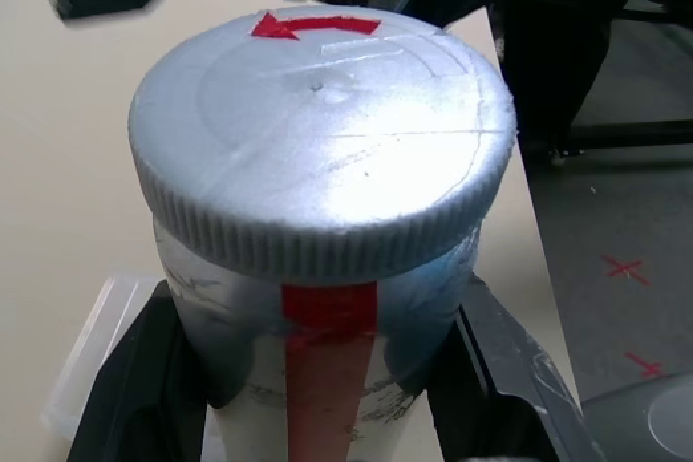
**Question:** In the real world, how wide is the grey cap at (317, 145)? Tell me briefly.
**Answer:** 1.9 inches wide.

